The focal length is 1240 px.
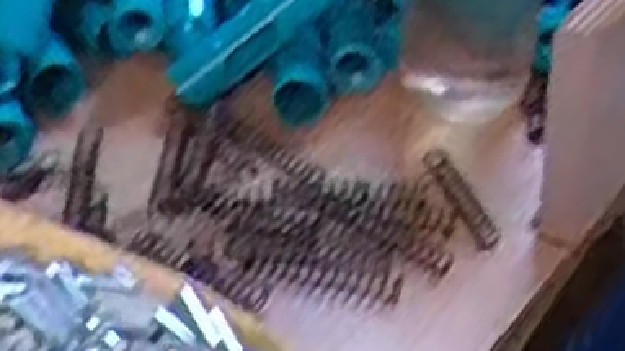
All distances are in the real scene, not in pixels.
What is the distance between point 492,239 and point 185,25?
0.232 metres

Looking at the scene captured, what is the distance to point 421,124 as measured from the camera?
0.655 meters

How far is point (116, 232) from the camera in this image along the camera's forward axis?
0.575 m

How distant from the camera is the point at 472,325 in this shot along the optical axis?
52.7 cm

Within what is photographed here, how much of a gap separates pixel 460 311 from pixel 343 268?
0.056 m

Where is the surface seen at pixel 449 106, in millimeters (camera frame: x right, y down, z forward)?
(73, -37, 660)

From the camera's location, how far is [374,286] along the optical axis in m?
0.539

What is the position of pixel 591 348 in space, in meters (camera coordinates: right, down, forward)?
(0.185, 0.115, 0.815)

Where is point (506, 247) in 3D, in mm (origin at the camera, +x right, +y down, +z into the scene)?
(89, 33, 565)

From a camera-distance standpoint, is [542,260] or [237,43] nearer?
[542,260]

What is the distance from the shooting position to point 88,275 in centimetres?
47.8

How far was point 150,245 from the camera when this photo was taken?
0.570 m

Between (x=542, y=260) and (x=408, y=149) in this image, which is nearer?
(x=542, y=260)

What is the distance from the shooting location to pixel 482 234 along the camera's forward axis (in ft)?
1.865

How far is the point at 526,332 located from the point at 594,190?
0.248 ft

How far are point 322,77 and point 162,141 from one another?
9.0cm

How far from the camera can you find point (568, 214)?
0.563 meters

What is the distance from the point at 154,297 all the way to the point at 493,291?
0.529 ft

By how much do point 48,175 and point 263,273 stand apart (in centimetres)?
13.6

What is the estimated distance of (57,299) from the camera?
0.467m

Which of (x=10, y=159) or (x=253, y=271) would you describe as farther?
(x=10, y=159)
